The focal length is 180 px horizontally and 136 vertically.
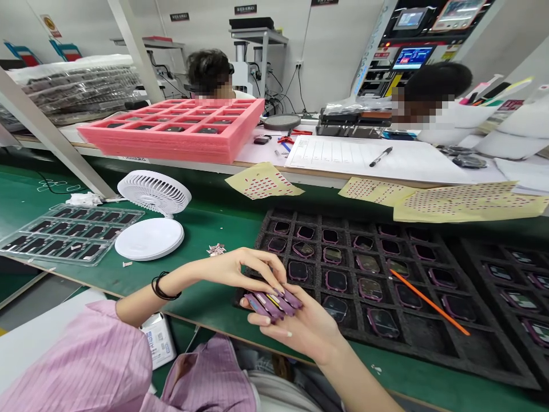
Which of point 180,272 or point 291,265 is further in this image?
point 291,265

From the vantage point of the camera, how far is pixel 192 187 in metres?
1.027

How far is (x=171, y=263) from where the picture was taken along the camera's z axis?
15.85 inches

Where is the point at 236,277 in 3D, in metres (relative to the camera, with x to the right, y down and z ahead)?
(-0.051, 0.126, 0.235)

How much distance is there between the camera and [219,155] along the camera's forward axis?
0.337 metres

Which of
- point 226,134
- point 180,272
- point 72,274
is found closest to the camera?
point 180,272

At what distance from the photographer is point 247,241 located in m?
0.504

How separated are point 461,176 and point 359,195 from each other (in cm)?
15.7

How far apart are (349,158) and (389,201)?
0.138 meters

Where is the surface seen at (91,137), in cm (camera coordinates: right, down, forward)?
(-37.0, -18.4, 31.8)

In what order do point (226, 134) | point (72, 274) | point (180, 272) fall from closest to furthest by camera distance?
point (180, 272) < point (226, 134) < point (72, 274)

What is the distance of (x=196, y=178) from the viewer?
0.976 m

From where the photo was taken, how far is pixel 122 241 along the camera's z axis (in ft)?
1.325

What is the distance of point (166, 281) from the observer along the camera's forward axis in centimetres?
23.5

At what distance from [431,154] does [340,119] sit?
0.739 ft

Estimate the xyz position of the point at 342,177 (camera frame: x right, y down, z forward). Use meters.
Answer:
(0.126, -0.071, 0.370)

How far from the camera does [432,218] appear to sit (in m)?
0.427

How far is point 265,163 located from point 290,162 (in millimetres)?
49

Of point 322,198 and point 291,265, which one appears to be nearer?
point 291,265

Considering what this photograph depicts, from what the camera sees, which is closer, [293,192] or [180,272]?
[180,272]

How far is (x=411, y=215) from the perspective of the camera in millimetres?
427

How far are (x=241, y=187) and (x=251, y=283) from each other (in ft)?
0.966

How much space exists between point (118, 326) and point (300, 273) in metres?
0.315
